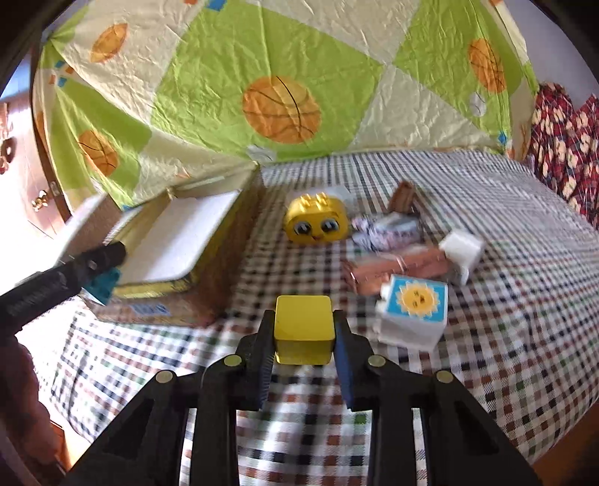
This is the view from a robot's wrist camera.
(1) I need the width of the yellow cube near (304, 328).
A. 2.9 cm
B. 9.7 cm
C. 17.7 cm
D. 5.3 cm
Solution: A.
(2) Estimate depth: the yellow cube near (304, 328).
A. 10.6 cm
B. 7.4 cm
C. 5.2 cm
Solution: A.
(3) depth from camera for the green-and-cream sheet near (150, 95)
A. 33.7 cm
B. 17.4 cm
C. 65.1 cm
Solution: A.
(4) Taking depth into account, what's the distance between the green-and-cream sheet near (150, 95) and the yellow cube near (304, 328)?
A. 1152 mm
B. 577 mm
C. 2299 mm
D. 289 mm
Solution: B.
